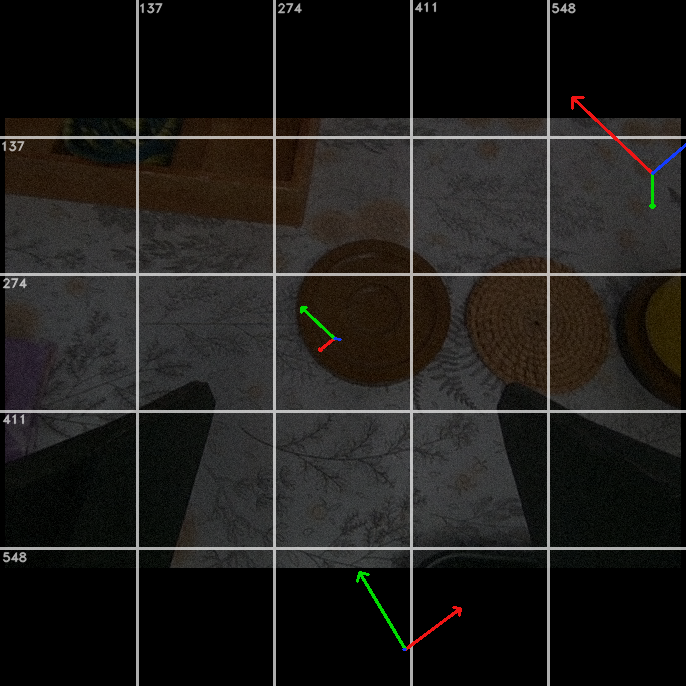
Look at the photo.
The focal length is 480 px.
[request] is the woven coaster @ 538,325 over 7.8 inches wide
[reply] no
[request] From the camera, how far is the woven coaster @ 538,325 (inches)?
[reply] 13.8
